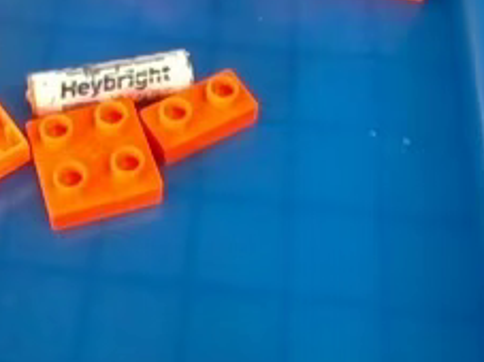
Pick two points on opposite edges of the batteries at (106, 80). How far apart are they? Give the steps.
Physical size ≈ 4.5 cm
Edges: (29, 93), (191, 67)
Size in the image = √((191 − 29)² + (93 − 67)²) = 164 px
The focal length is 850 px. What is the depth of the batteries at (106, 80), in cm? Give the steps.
Distance = focal length × physical size ÷ size in the image = 850 × 4.5 ÷ 164 = 23.3 cm
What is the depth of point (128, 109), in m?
0.227
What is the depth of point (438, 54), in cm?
24.9
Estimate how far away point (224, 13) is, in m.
0.259
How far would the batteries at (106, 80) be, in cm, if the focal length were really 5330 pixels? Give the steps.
Distance = focal length × physical size ÷ size in the image = 5330 × 4.5 ÷ 164 = 146.2 cm
